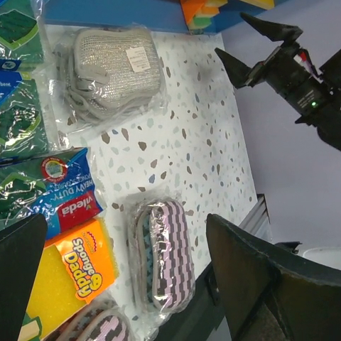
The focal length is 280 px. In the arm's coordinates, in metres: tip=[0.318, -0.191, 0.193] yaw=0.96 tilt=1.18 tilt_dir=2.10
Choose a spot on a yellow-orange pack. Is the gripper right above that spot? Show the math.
Yellow-orange pack: at (68, 273)
Going straight down, the gripper lands at: (26, 217)
Error right in the image ~ 0.042 m
Error up in the image ~ -0.050 m
Image right, in the arm's axes = (cos(yaw), sin(yaw)) = (cos(0.96), sin(0.96)) = (0.574, 0.819)
Image up, in the arm's axes = (-sin(yaw), cos(yaw)) = (-0.819, 0.574)
Move = error right * image right + error up * image up = 0.042 * (0.574, 0.819) + (-0.050) * (-0.819, 0.574) = (0.065, 0.006) m
Goal = tip + move = (0.318, -0.191) + (0.065, 0.006) = (0.383, -0.185) m
Length of the move = sqrt(0.065**2 + 0.006**2) = 0.065 m
Lined up (within 0.02 m)? 0.065 >= 0.02, so no
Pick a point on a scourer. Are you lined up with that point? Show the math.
Scourer: at (115, 60)
Going straight down, the gripper lands at: (26, 217)
Error right in the image ~ 0.099 m
Error up in the image ~ 0.188 m
Image right, in the arm's axes = (cos(yaw), sin(yaw)) = (cos(0.96), sin(0.96)) = (0.574, 0.819)
Image up, in the arm's axes = (-sin(yaw), cos(yaw)) = (-0.819, 0.574)
Move = error right * image right + error up * image up = 0.099 * (0.574, 0.819) + 0.188 * (-0.819, 0.574) = (-0.097, 0.189) m
Goal = tip + move = (0.318, -0.191) + (-0.097, 0.189) = (0.221, -0.002) m
Length of the move = sqrt((-0.097)**2 + 0.189**2) = 0.212 m
Lined up (within 0.02 m)? 0.212 >= 0.02, so no
